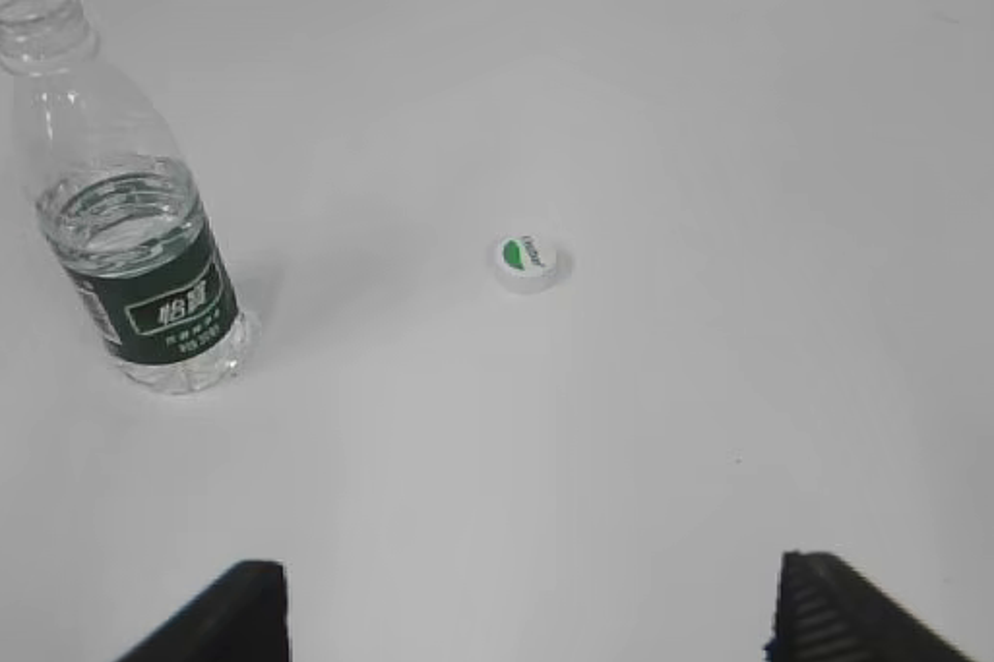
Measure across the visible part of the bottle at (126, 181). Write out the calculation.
True size ≈ 5.6 cm
Endpoints: (37, 217), (182, 159)
Size in pixels = √((182 - 37)² + (217 - 159)²) = 156 px
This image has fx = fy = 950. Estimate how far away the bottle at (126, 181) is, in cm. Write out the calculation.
Distance = focal length · true size / size in pixels = 950 · 5.6 / 156 = 34.1 cm
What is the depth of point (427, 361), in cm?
43.7
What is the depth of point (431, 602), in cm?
36.6
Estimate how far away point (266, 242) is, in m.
0.48
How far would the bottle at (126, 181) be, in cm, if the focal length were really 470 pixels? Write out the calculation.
Distance = focal length · true size / size in pixels = 470 · 5.6 / 156 = 16.9 cm
